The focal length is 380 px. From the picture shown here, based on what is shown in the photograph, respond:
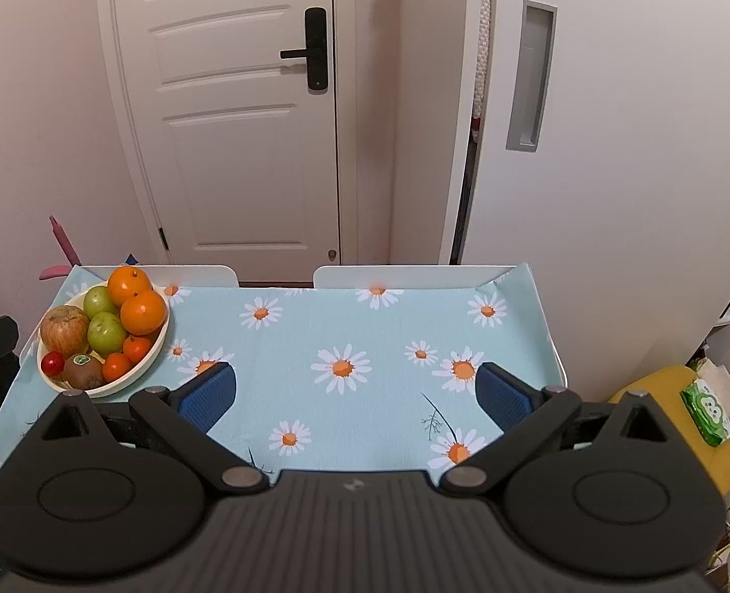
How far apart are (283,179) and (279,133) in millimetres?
180

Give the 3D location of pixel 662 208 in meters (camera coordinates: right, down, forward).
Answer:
(0.522, -0.143, 0.502)

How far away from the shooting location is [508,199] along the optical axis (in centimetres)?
49.5

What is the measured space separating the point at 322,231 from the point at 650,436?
1447 millimetres

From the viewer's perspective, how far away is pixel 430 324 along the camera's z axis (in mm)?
457

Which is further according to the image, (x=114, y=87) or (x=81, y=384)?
(x=114, y=87)

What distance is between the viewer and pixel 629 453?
55 mm

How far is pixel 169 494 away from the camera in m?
0.05

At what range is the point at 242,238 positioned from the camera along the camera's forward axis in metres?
1.48

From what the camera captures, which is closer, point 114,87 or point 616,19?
point 616,19

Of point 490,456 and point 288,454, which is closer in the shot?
point 490,456

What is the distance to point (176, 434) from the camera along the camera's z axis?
0.223ft

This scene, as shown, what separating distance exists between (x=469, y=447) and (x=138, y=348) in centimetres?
36.7

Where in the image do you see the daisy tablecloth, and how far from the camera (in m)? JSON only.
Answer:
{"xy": [348, 330], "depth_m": 0.449}

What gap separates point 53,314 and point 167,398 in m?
0.42

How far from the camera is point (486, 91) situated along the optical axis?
39.7 centimetres

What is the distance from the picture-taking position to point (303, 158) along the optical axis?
1249 millimetres

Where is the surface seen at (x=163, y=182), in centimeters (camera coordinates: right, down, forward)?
(-77.7, -43.3, 128.0)
